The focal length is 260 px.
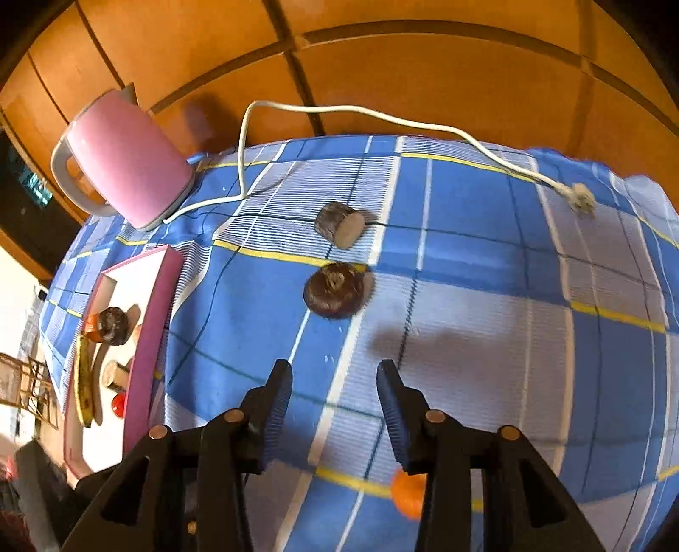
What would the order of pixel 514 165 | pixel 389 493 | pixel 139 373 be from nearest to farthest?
pixel 389 493, pixel 139 373, pixel 514 165

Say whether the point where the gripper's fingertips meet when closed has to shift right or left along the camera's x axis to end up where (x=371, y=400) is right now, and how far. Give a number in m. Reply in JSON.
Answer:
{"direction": "right", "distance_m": 0.023}

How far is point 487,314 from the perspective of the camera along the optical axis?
167 millimetres

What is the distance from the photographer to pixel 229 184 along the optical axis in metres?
0.32

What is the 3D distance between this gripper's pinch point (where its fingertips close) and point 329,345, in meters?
0.06

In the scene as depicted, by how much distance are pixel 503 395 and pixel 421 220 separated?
160 mm

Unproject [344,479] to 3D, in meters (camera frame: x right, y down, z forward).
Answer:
(0.007, 0.118, 0.138)

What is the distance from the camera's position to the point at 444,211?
217 millimetres

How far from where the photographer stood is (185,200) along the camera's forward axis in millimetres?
344

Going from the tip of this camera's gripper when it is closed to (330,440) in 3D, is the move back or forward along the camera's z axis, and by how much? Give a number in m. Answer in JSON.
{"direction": "forward", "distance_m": 0.024}

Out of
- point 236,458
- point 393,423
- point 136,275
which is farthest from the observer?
point 136,275

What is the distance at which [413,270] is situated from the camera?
199 mm

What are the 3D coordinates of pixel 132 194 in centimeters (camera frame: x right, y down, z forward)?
(-30.0, -15.2, 28.0)

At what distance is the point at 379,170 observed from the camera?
0.26 metres

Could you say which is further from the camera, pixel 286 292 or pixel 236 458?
pixel 286 292

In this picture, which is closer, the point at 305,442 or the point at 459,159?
the point at 305,442

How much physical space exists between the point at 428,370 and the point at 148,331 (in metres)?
0.25

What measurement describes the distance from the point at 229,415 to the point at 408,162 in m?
0.29

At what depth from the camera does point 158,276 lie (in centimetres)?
22.4

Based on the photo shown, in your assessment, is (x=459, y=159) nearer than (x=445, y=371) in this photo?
No

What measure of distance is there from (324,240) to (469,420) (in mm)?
190

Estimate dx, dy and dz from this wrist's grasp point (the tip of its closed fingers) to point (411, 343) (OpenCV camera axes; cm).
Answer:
(5.3, -0.4, 4.4)

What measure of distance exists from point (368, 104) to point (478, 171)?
0.18 meters

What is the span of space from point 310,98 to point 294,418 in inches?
15.54

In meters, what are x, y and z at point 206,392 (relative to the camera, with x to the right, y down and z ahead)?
(-0.105, 0.079, 0.187)

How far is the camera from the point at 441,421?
7.1 centimetres

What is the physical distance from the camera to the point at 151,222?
1.071ft
